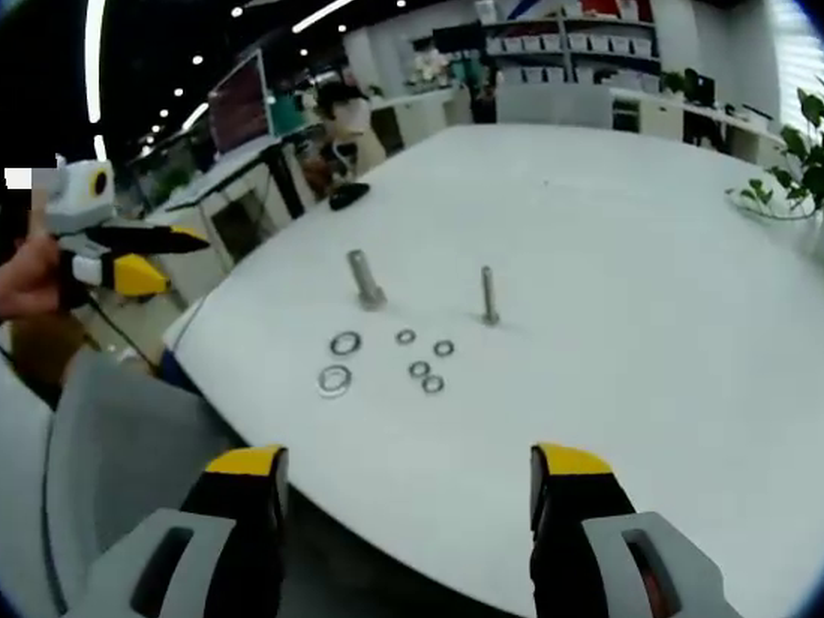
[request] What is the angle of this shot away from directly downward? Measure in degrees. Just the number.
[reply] 50
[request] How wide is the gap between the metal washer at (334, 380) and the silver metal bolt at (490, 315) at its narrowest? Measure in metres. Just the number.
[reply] 0.136
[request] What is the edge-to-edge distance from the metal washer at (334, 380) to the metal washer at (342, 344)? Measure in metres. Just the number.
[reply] 0.015
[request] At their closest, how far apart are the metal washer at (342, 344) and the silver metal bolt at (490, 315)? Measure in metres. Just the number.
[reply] 0.127
